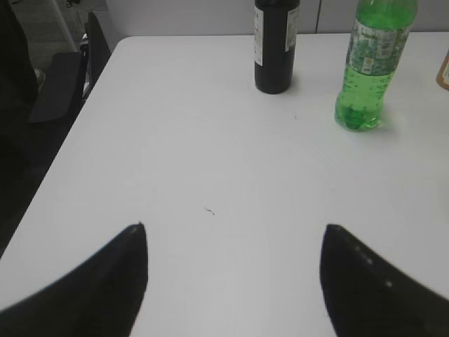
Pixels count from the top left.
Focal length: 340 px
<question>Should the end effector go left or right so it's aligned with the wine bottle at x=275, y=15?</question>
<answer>right</answer>
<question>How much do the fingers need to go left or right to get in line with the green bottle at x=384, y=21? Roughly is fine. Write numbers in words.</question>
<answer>one hundred fifty-four millimetres to the right</answer>
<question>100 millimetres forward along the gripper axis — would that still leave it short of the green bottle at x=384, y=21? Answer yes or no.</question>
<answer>yes</answer>
